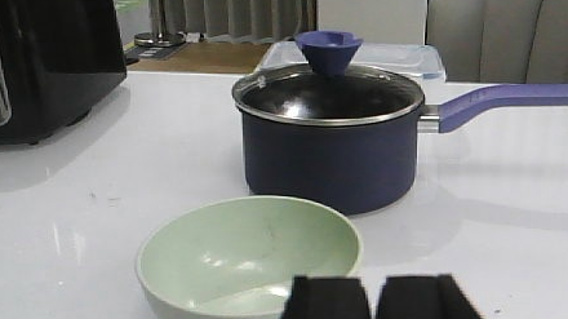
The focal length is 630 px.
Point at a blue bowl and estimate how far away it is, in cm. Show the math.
Pixel: (329, 51)
Edges: (328, 31), (328, 75)
Size in pixels = 75 - 31 = 44 px
Actual size ≈ 4.0 cm
Depth = focal length · actual size / size in pixels = 630 · 4.0 / 44 = 57.3 cm
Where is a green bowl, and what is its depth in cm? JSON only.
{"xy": [217, 269], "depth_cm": 46.0}
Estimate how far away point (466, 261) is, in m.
0.484
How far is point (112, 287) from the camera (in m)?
0.450
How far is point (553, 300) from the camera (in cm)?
44.0
